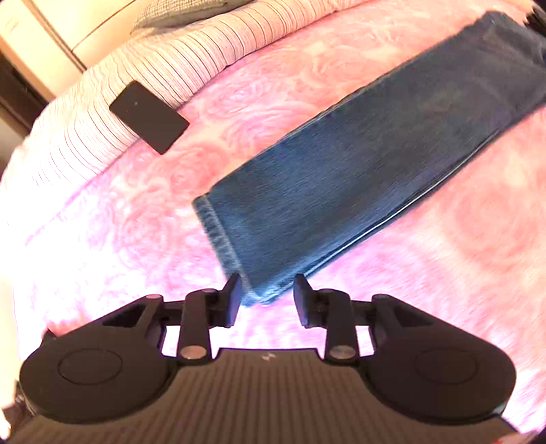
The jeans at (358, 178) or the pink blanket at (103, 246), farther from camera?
the pink blanket
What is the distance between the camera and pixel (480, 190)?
20.4 centimeters
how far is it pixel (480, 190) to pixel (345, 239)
16.5 centimeters
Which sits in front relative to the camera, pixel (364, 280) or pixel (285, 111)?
pixel (364, 280)
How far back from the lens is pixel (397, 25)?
37.4 centimeters
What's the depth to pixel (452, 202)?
21.2 centimeters
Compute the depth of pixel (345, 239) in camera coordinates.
22.8 centimeters
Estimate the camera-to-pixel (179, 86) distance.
41.0 centimeters
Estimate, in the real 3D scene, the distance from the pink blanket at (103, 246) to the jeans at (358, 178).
38.0 centimeters
